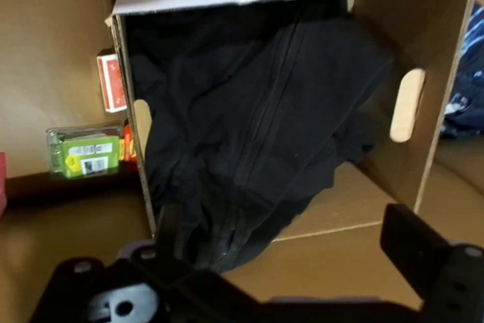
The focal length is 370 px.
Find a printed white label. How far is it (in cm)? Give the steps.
Location: (92, 165)
Opposite edges: (81, 167), (107, 164)
Size in pixels = sqrt((107 - 81)**2 + (167 - 164)**2) = 26 px
True size ~ 4.4 cm
Depth = focal length * true size / size in pixels = 370 * 4.4 / 26 = 62.6 cm
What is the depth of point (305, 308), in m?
0.096
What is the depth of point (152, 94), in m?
0.487
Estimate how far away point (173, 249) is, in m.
0.126
